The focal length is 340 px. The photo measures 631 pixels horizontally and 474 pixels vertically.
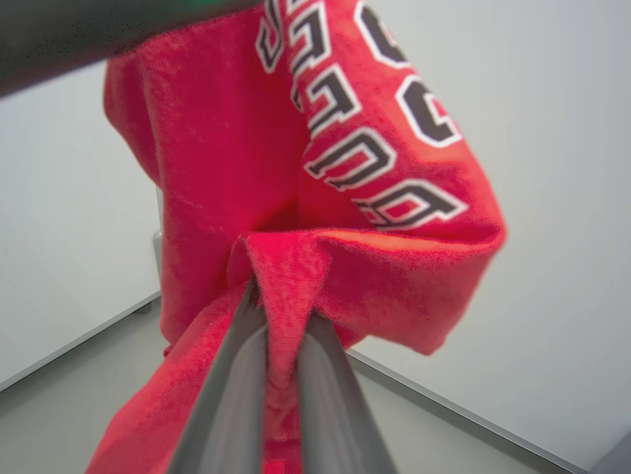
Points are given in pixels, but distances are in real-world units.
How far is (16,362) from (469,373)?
844mm

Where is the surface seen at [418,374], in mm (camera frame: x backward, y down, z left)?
(-697, 269, -200)

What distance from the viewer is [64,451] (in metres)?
0.532

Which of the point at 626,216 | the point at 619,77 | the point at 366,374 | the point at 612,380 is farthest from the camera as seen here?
the point at 366,374

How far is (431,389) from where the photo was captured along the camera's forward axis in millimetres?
697

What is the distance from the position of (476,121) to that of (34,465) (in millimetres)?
884

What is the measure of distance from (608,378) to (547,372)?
75 millimetres

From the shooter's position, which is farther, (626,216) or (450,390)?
(450,390)

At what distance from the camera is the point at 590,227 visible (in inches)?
19.21

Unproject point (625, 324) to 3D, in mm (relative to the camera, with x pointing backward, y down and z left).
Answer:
(-507, 120, -423)

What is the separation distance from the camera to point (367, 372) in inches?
31.52

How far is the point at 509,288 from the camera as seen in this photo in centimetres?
56.2

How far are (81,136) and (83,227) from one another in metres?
0.172

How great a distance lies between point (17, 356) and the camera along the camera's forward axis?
1.859ft

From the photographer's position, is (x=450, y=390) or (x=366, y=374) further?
(x=366, y=374)

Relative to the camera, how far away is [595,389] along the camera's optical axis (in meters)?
0.555

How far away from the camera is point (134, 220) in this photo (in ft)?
2.312

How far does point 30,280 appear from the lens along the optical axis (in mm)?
545

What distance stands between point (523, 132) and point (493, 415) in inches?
19.32

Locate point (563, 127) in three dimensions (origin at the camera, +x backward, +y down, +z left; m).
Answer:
(-0.461, -0.137, -0.308)

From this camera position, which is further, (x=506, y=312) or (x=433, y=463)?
(x=433, y=463)

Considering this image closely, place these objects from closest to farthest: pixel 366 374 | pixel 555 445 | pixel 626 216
pixel 626 216 < pixel 555 445 < pixel 366 374

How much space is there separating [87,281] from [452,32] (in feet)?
2.525
